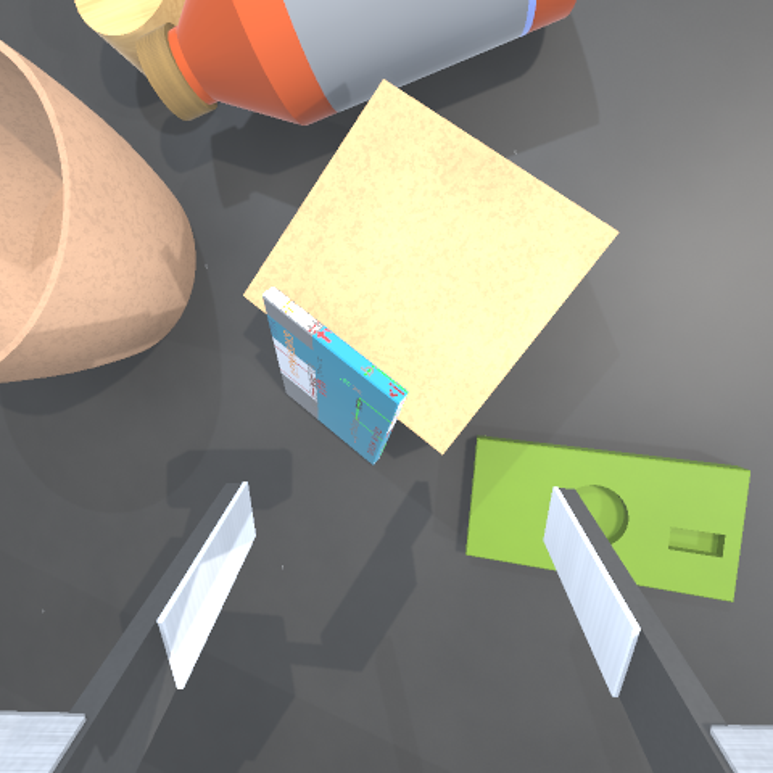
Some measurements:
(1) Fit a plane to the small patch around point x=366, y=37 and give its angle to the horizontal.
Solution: 67 degrees
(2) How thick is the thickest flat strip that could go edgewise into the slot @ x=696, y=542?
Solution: 0.009 metres
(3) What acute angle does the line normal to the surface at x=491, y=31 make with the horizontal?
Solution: 7 degrees
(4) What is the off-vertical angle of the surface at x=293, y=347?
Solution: 33 degrees
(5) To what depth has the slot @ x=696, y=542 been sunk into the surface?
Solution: 0.004 metres
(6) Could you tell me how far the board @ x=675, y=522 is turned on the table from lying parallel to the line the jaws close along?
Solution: 4 degrees
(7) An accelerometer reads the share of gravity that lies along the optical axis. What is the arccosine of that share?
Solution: 14 degrees
